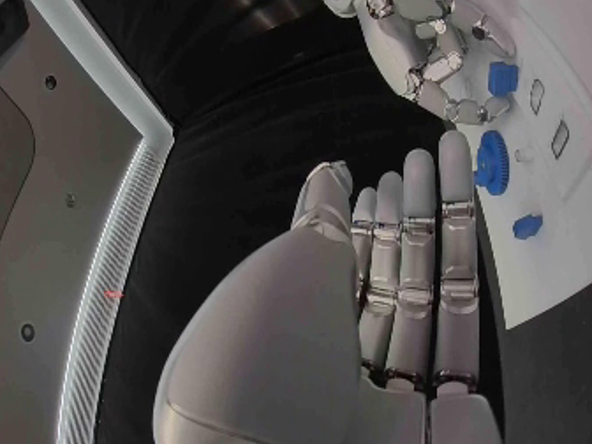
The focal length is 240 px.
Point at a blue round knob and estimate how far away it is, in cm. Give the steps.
Position in the image: (492, 157)
Edge pixels: (491, 131), (491, 194)
Size in pixels = 194 - 131 = 63 px
Actual size: about 5.3 cm
Depth = focal length * actual size / size in pixels = 240 * 5.3 / 63 = 20.2 cm
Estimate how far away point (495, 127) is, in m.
0.195
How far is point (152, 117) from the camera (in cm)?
146.6
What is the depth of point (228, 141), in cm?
119.3
